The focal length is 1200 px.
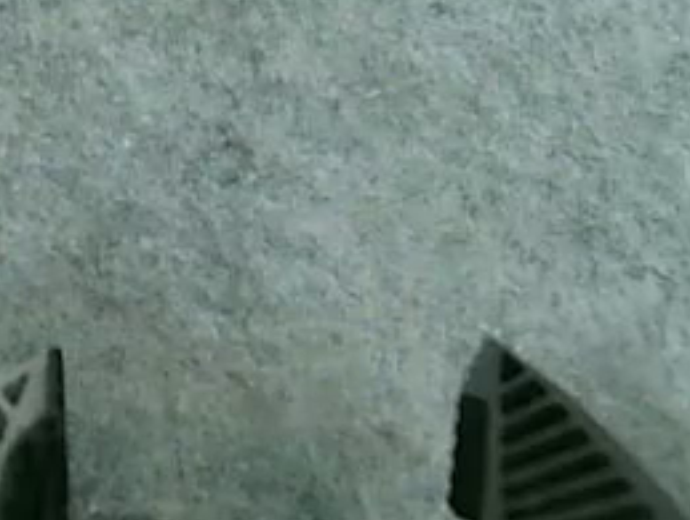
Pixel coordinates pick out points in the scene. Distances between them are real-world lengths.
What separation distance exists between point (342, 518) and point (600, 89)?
146mm

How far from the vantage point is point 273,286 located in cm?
22.9

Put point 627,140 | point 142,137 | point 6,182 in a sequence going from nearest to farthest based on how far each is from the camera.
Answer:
point 6,182 → point 142,137 → point 627,140

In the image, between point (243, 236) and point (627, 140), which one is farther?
point (627, 140)

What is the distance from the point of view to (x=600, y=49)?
320 mm

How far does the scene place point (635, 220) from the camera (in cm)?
29.6

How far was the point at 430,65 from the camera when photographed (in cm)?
28.2

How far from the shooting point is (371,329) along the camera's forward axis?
23.8cm

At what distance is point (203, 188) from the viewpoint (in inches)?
9.05

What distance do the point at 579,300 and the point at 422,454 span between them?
62 millimetres

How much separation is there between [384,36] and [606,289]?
75mm

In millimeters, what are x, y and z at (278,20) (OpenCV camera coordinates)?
(-14, -53, 262)

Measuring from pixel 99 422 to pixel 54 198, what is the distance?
4.2cm

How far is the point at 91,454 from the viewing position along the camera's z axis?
194 millimetres

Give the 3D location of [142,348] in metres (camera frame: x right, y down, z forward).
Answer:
(-0.035, 0.015, 0.208)

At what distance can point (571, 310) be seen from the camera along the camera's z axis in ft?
0.886

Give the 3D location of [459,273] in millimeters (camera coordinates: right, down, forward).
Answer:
(24, 3, 257)

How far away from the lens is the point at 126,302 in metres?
0.210

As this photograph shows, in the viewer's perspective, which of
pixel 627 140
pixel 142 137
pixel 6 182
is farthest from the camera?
pixel 627 140

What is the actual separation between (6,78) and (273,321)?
67mm

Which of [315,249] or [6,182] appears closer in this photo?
[6,182]
